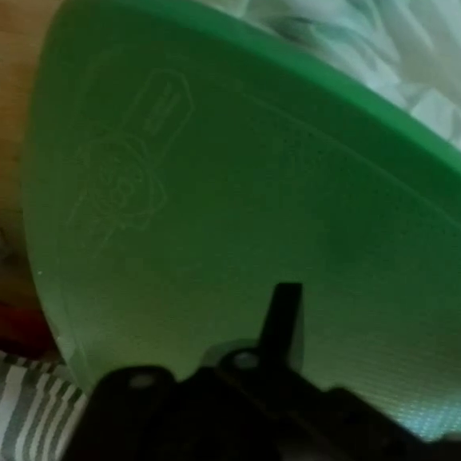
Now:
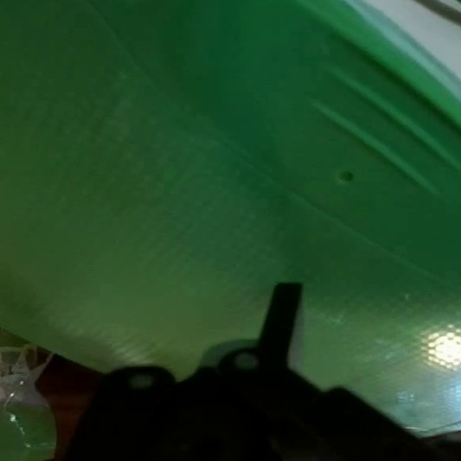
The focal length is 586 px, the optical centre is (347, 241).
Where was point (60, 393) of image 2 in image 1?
out of view
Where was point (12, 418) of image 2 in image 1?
out of view
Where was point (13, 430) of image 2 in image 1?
out of view
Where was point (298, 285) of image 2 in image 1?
on the gripper
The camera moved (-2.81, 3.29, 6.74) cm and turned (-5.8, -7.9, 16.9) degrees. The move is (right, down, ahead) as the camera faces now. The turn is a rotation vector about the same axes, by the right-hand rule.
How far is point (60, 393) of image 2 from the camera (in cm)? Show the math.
In image 1: out of view, so can't triangulate
Estimated depth ≈ 45.3 cm
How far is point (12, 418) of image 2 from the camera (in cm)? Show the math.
In image 1: out of view, so can't triangulate
Estimated depth ≈ 40.2 cm
